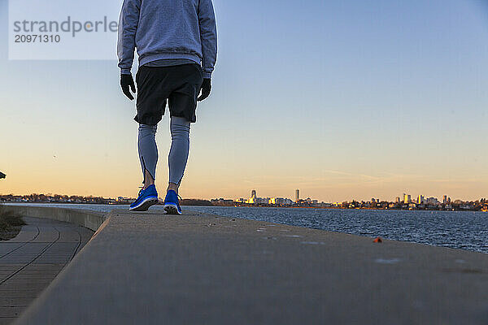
How far does the camera sit from the black shorts @ (168, 90), in m? Maybe 4.50 metres.
What's the 3D distance the black shorts @ (168, 90) to the blue running shoe @ (145, 199), in m? The distance is about 0.69 metres.
What's the distance from my viewpoint to the blue running shoe @ (145, 199), in m? It's roughly 4.66 metres from the lens.
How much distance separates the camera from the point at (153, 13), in m? 4.59 metres.
The point at (130, 6) — depth, in m? It's 4.63 metres away.
What's the z-distance of the point at (191, 91) from the camera, in m? About 4.52 metres.
Give the depth of the point at (188, 77) relative to the camera. I need it in m. It's roughly 4.50 metres from the lens.
Estimate the real-world distance between the point at (188, 77) and the point at (191, 91). I need it in m. roughly 0.09 metres
